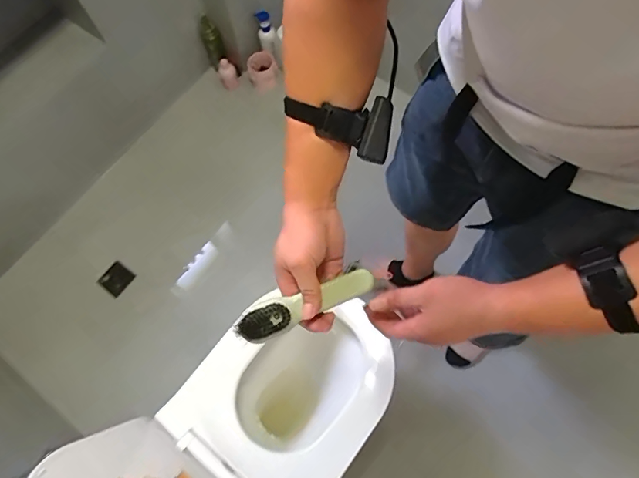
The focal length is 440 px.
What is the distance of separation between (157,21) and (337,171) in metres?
1.462

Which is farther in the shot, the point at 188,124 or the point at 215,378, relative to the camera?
the point at 188,124

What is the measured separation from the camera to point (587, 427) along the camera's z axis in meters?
1.407

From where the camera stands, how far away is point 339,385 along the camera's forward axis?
1.116 metres

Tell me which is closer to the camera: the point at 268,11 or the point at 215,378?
the point at 215,378

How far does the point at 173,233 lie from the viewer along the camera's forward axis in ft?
5.616

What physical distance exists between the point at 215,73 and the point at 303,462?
1.517 metres

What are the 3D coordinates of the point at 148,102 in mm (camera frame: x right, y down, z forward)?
(-728, -580, 1883)

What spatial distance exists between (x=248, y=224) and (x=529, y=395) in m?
1.227

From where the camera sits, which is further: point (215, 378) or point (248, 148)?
point (248, 148)

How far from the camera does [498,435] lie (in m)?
1.510

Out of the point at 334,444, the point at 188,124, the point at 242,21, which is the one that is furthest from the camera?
the point at 188,124

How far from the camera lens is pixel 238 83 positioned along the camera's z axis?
182.2 cm

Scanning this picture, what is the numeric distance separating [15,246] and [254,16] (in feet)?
4.037

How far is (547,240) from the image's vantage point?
0.589 meters

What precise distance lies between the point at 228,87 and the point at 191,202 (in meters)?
0.508

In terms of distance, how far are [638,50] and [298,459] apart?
2.887 ft

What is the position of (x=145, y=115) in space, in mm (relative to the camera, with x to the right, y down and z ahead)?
(-752, -535, 1910)

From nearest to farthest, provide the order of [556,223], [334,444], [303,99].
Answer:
[303,99], [556,223], [334,444]

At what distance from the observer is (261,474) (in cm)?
87.9

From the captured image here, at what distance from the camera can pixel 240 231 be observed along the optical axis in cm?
180.6

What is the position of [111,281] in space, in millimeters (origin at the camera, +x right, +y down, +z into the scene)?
(-698, 141, 1483)

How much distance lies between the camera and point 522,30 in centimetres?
29.6
